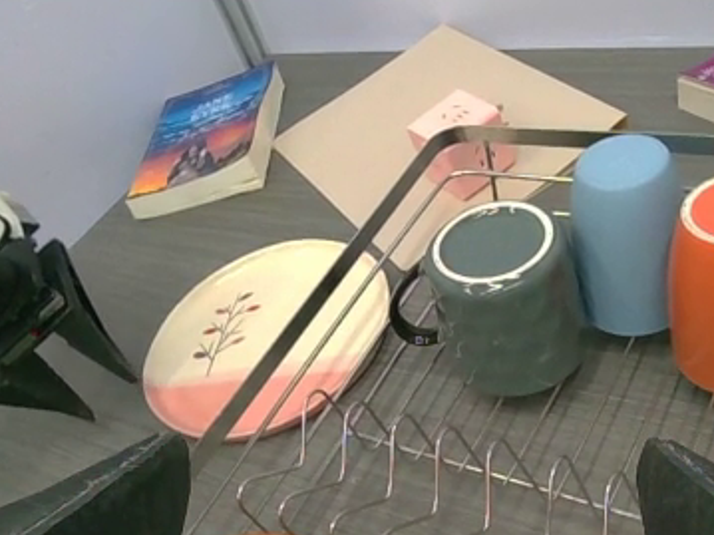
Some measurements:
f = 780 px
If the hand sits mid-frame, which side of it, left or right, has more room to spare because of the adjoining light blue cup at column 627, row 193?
left

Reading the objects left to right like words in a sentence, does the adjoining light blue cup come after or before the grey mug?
after

